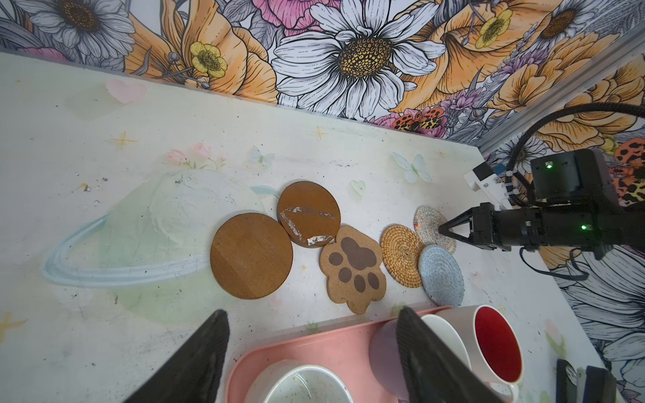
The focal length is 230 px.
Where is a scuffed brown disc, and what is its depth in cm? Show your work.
Position in the image: (252, 251)
Edge pixels: (210, 256), (292, 256)
Size in the image = 292 - 210 = 82 px
Physical size ≈ 10.7 cm
Depth = focal length × physical size / size in the image = 230 × 10.7 / 82 = 30.0 cm
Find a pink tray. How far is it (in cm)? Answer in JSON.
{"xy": [337, 349], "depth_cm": 29.8}
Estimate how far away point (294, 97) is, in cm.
49.8
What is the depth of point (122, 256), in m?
0.260
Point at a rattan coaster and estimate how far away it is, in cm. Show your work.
Position in the image: (401, 245)
Edge pixels: (400, 283), (403, 225)
Size in the image = √((403 - 400)² + (283 - 225)²) = 58 px
Physical size ≈ 10.3 cm
Depth = focal length × physical size / size in the image = 230 × 10.3 / 58 = 40.8 cm
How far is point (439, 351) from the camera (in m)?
0.069
